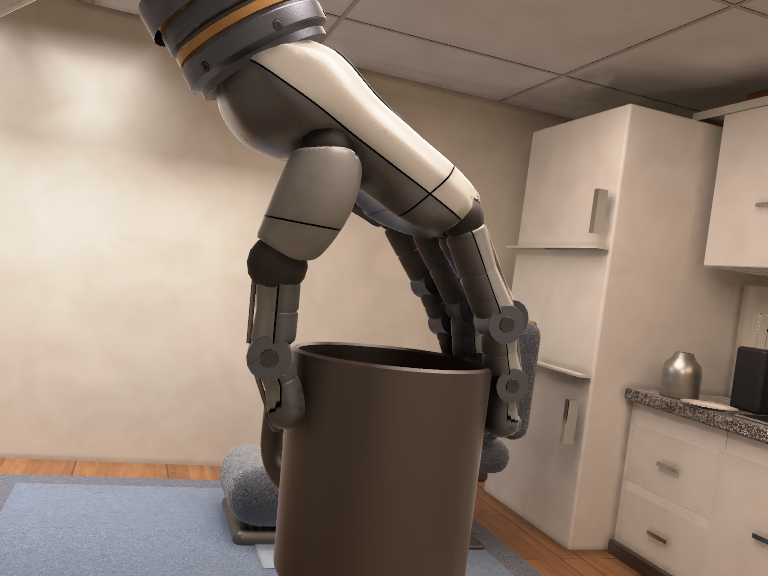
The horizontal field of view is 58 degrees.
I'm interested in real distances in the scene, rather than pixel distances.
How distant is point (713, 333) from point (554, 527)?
1437mm

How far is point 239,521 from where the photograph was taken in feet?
10.945

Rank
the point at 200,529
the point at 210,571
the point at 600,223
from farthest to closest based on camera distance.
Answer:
the point at 600,223 > the point at 200,529 > the point at 210,571

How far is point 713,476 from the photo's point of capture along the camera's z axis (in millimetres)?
3262

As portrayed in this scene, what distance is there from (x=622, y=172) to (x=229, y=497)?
261.2 cm

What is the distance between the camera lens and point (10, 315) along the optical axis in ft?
13.227

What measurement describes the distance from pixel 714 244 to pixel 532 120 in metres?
1.770

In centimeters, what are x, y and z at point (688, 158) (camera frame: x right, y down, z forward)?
(169.7, -72.2, 388.2)

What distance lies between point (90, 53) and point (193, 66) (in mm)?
4376

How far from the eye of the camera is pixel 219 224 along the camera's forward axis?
14.394 feet

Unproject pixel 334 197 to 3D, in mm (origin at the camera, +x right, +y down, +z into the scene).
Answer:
(-17, -32, 246)

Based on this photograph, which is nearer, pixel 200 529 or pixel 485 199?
pixel 200 529

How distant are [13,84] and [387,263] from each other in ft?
8.158

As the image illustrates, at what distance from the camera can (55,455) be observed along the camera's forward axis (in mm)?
4153

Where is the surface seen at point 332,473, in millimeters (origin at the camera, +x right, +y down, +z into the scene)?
(-19, 68, 255)

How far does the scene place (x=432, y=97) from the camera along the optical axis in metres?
4.806

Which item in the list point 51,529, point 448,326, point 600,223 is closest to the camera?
point 448,326

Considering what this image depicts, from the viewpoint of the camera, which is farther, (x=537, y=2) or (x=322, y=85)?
(x=537, y=2)

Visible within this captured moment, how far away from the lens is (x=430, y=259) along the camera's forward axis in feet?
1.017

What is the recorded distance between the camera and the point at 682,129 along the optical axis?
3857 millimetres

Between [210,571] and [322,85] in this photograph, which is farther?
[210,571]

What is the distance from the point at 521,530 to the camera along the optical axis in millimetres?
4021

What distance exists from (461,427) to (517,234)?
4.932m
